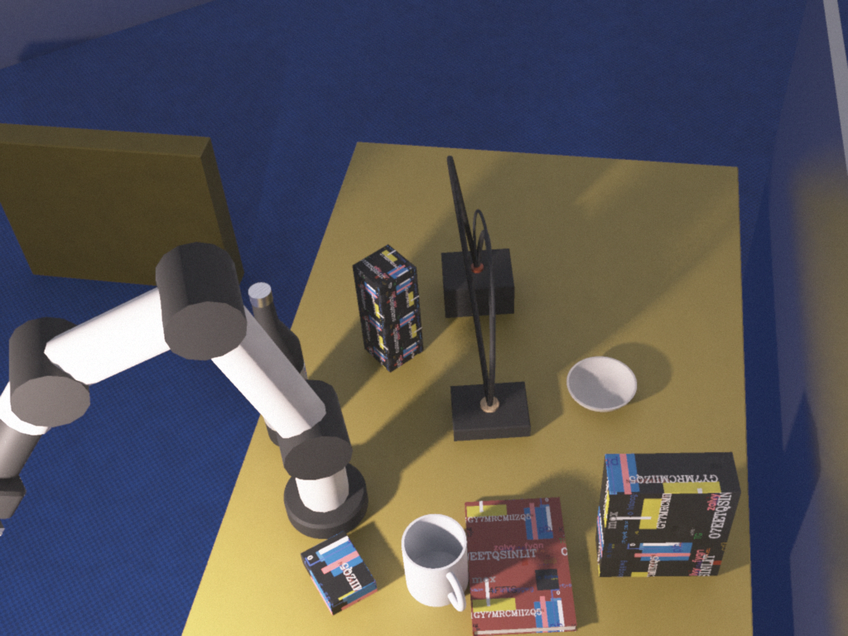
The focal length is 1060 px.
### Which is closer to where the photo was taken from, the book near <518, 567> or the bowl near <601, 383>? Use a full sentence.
In the depth comparison of the book near <518, 567> and the bowl near <601, 383>, the closer one is the book.

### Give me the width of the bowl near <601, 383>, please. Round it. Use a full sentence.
The estimated width of the bowl near <601, 383> is 0.1 m.

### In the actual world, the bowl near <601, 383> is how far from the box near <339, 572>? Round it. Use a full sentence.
A string stretched from the bowl near <601, 383> to the box near <339, 572> would measure 0.5 m.

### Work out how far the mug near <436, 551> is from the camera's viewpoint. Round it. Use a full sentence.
The distance between the lens and the mug near <436, 551> is 1.5 m.

